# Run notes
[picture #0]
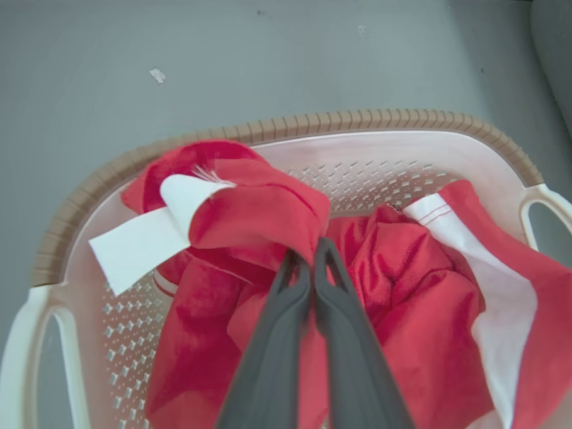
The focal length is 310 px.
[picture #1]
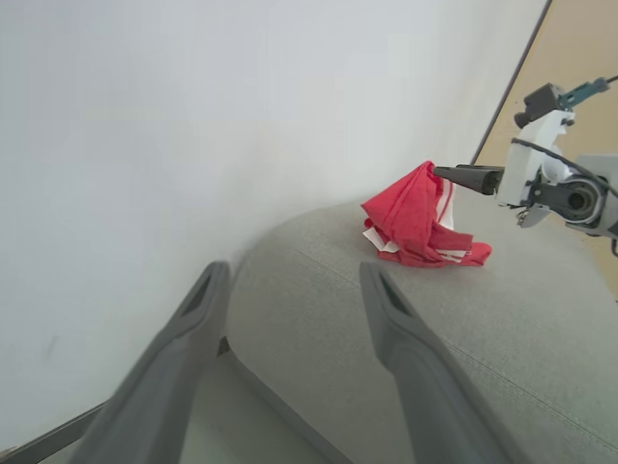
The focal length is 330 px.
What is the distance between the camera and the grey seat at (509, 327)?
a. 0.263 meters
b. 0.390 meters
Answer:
b
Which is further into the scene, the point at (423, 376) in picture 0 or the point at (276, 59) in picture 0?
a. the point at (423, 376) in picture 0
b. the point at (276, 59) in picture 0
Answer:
b
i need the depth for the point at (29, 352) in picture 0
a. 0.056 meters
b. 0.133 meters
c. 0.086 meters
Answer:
b
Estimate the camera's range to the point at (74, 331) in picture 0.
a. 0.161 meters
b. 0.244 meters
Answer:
a
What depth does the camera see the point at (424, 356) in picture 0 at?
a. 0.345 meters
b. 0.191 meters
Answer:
b
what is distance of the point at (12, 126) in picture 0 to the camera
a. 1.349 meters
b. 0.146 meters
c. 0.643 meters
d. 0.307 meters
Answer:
d
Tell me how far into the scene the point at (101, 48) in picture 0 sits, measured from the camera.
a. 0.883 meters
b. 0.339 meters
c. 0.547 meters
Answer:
b
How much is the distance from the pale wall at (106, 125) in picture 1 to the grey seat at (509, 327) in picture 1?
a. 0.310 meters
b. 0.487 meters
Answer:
b
